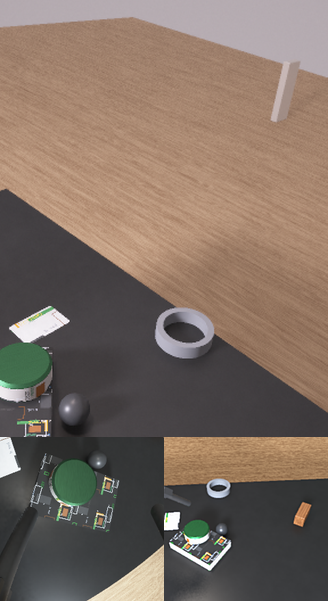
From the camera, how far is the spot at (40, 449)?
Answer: about 0.31 meters
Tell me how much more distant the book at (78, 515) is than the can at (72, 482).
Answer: about 0.05 meters
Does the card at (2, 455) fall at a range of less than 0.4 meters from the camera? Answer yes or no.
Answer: yes
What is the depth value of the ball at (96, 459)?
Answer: about 0.32 meters
